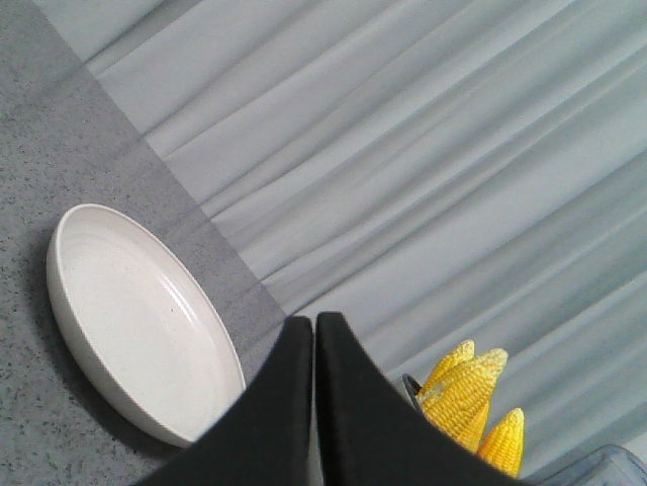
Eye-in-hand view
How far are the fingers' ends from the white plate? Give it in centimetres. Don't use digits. twenty-nine centimetres
